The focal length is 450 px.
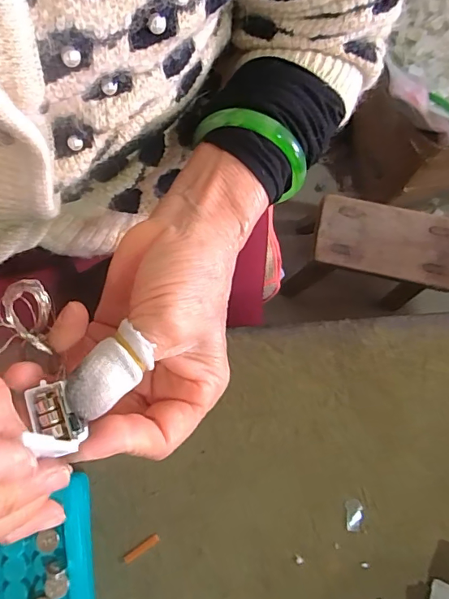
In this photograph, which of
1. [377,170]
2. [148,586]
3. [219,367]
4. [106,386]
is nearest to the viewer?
[106,386]

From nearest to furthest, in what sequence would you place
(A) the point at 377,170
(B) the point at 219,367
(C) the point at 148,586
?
(B) the point at 219,367 → (C) the point at 148,586 → (A) the point at 377,170

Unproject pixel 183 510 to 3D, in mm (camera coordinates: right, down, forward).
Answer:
(-26, 122, 272)

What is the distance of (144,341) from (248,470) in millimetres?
132

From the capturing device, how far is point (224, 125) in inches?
10.46

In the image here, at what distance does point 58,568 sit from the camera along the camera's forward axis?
229 millimetres

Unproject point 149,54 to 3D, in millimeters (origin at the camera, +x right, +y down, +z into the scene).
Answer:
(-35, -111, 196)

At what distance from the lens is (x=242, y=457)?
0.924 feet

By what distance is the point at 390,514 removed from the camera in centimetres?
28.3

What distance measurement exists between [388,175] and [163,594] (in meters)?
0.884

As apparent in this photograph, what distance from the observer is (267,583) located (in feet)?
0.896

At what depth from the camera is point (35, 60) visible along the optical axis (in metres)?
0.167

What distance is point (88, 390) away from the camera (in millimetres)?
177

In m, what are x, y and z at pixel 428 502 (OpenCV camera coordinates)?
(0.119, 0.119, 0.288)

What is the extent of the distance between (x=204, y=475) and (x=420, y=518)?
13.0 centimetres

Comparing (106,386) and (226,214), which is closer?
(106,386)

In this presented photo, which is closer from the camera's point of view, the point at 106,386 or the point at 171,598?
the point at 106,386

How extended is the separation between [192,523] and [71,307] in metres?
0.153

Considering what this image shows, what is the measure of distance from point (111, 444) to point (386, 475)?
18.1 cm

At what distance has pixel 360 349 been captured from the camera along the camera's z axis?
0.299 m

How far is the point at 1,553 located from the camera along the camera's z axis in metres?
0.234

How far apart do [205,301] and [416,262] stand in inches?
28.18
